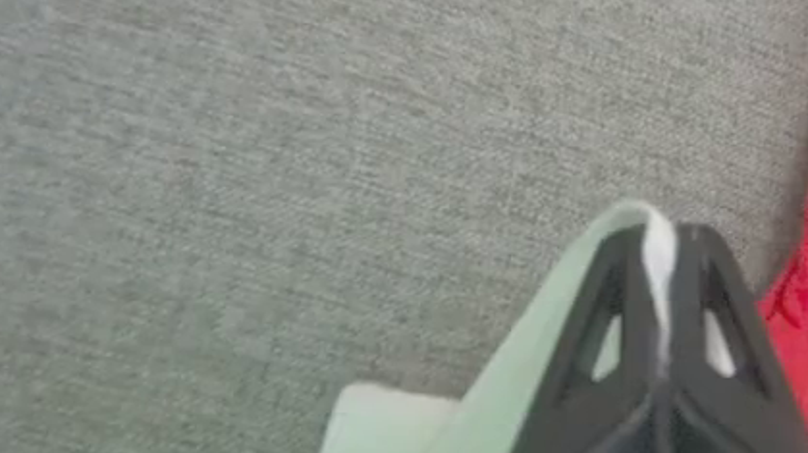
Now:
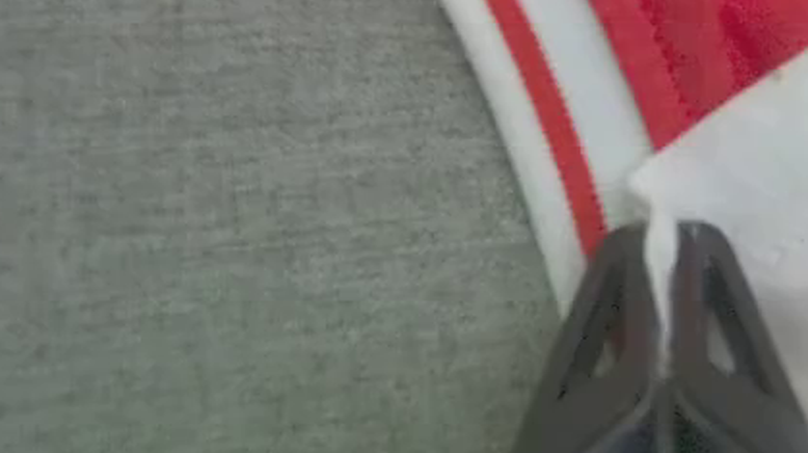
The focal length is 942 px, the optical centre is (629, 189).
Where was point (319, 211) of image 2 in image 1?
out of view
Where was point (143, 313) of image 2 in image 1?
out of view
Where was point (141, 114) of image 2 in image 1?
out of view
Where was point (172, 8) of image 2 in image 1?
out of view
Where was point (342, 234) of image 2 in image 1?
out of view
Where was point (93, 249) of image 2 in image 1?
out of view
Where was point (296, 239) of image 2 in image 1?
out of view
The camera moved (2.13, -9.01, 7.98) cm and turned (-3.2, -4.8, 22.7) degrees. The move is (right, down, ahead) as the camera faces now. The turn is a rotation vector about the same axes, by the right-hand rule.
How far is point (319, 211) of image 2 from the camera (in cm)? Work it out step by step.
Match in image 1: out of view, so can't triangulate
Estimated depth ≈ 9.7 cm
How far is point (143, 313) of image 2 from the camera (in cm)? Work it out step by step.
Match in image 1: out of view, so can't triangulate
Estimated depth ≈ 9.1 cm
